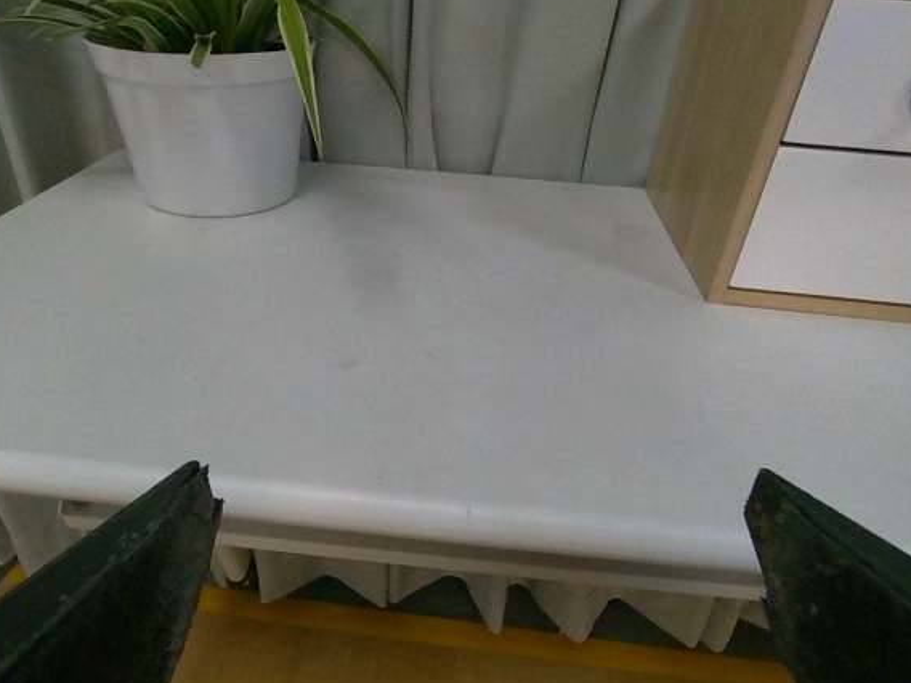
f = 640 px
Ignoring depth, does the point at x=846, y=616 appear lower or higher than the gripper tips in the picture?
lower
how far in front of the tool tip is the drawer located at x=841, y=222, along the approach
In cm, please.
about 33.5 centimetres
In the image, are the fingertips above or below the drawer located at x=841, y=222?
below
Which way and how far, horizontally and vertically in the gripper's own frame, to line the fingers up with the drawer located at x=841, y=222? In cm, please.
27.4 centimetres right, then 6.0 centimetres down
